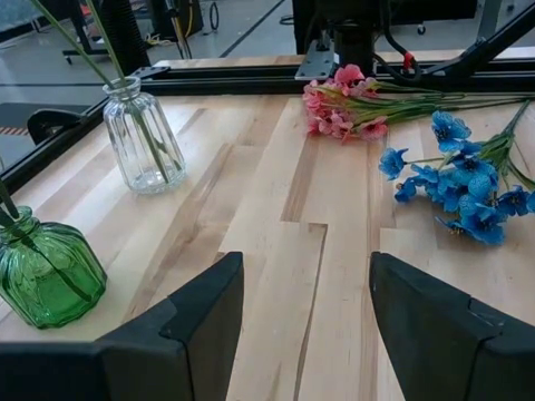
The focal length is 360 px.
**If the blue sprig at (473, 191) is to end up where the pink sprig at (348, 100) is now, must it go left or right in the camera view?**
left

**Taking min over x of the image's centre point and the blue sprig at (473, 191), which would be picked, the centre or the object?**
the centre

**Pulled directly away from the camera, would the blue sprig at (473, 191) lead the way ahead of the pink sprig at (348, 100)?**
no

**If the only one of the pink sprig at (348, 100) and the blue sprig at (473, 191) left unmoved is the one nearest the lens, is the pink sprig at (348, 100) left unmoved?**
no

